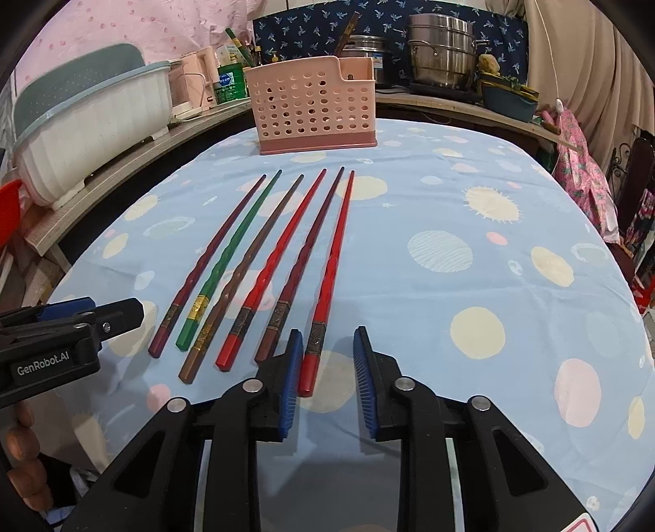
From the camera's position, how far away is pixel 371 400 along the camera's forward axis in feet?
0.24

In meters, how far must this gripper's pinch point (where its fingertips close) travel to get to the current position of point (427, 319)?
0.06

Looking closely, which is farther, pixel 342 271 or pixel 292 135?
pixel 292 135

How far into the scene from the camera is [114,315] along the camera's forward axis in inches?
3.90

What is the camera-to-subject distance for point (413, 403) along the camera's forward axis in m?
0.07

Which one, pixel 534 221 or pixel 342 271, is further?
pixel 534 221

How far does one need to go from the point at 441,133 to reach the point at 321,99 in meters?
0.26

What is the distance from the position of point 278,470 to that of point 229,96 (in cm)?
103.2

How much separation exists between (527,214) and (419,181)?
0.12 m

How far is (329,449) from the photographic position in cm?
9.1

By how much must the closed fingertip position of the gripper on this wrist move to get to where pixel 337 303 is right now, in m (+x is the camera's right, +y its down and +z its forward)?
(0.003, -0.020, 0.018)

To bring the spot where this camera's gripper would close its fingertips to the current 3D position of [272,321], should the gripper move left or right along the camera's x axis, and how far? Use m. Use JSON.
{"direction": "left", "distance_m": 0.033}

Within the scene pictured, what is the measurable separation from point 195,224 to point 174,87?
2.350ft

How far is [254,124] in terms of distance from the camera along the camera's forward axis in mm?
673

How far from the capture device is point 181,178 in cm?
34.3

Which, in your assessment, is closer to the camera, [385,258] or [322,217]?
[385,258]

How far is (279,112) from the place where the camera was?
0.31 metres

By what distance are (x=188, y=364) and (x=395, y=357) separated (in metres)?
0.11

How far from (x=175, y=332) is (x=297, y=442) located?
0.10 meters

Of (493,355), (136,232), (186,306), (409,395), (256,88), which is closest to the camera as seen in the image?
(409,395)

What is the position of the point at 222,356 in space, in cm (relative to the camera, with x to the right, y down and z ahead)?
(-5.7, 4.4, 12.3)

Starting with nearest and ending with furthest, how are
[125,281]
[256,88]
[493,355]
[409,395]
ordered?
[409,395] → [493,355] → [125,281] → [256,88]

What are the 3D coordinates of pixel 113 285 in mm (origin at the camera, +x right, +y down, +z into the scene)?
(-210, 10, 180)

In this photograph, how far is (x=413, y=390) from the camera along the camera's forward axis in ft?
0.23

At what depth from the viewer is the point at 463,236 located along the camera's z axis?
180 mm

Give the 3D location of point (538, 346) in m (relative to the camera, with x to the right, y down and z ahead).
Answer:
(0.123, 0.042, 0.108)

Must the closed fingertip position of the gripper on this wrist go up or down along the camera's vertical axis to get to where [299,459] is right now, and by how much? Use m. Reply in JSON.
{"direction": "down", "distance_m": 0.043}
